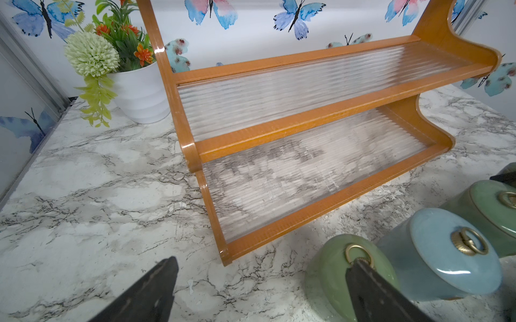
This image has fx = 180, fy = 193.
What's the horizontal offset of the blue canister at (x=443, y=257) from the tool tip in this view (meters)? Round it. Answer in JSON. Use signs: + is right. Answer: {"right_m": 0.17}
Determine how far the end effector tips are from the green canister at (x=346, y=247). Measure in meters. Round it. Answer in JSON. Answer: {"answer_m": 0.12}
would 0.07 m of forward travel leave the gripper short of the blue canister at (x=443, y=257)
Answer in JSON. Answer: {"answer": false}
